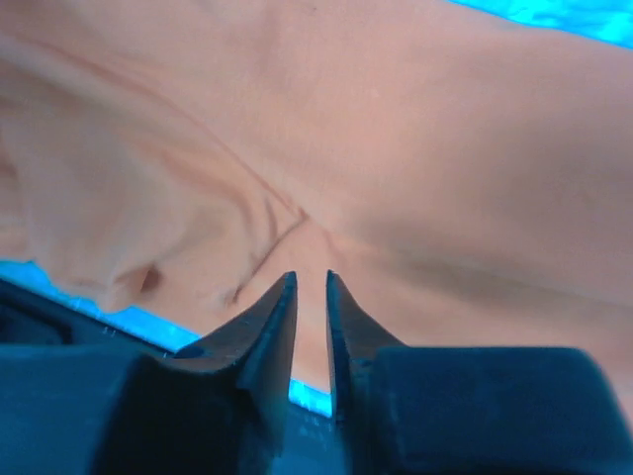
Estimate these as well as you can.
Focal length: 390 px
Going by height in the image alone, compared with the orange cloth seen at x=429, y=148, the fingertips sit lower.
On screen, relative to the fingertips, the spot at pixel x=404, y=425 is lower.
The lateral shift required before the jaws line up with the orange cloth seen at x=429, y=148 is 53 millimetres to the right.
